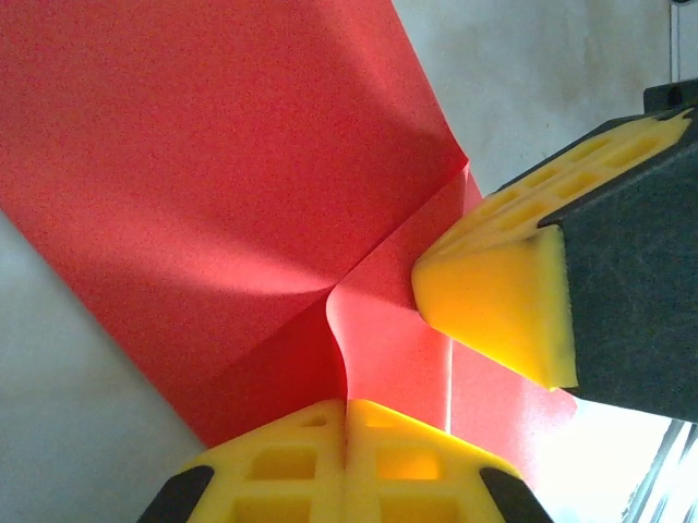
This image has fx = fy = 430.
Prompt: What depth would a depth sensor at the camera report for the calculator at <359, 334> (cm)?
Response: not in this picture

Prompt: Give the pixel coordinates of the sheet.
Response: <218, 163>

